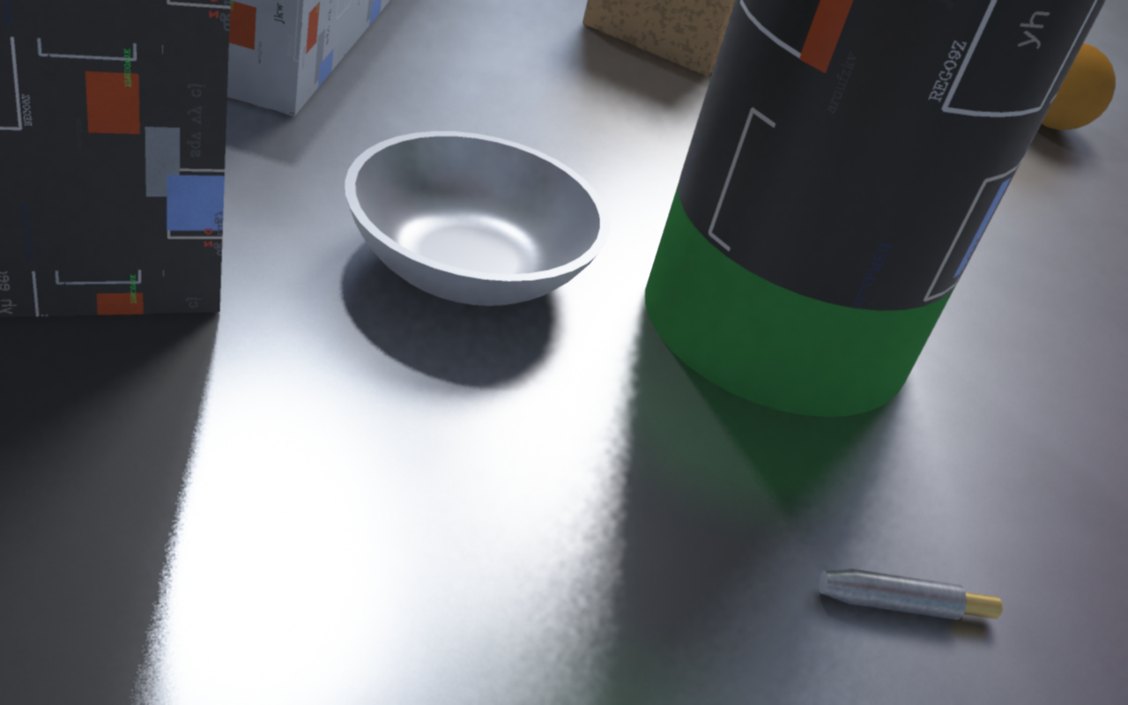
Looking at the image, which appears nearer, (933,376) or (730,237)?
(730,237)

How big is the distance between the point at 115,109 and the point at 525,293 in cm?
11.7

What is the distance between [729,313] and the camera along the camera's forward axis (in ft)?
1.076

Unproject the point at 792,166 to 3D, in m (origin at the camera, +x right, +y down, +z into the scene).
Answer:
(0.059, -0.047, 0.297)

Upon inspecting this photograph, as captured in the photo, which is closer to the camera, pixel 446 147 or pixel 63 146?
pixel 63 146

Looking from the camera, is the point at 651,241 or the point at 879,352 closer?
the point at 879,352

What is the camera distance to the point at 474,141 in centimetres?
37.5

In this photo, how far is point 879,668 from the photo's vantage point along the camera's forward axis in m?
0.272

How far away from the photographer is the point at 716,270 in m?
0.326

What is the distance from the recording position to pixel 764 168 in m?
0.302

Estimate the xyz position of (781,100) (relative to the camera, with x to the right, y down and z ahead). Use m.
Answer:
(0.055, -0.063, 0.292)

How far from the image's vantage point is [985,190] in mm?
301

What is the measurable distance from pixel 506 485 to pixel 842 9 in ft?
0.462

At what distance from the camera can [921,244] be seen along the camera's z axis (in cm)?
30.4

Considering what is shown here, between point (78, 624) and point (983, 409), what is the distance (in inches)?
10.37

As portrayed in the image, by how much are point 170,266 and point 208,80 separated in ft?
0.181

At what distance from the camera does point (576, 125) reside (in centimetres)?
44.8
